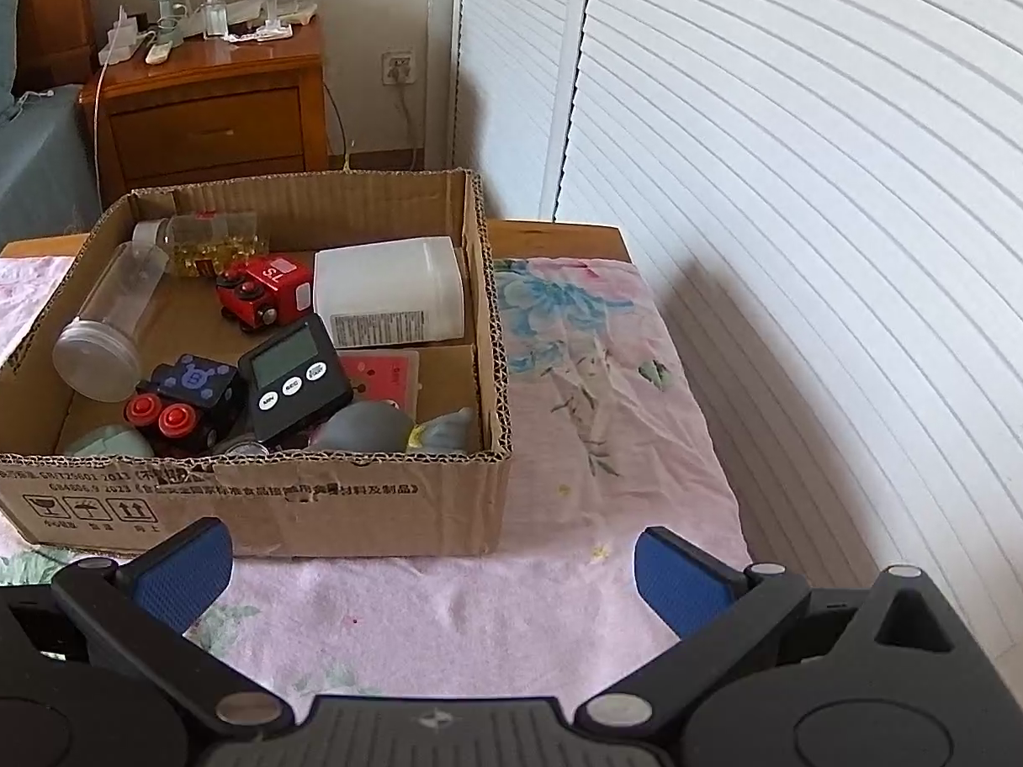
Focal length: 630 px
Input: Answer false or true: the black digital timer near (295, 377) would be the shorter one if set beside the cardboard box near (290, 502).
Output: true
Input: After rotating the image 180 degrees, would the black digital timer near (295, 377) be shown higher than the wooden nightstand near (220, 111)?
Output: yes
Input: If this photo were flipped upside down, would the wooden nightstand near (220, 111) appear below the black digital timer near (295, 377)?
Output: yes
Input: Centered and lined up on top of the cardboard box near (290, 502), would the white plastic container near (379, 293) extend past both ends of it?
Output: no
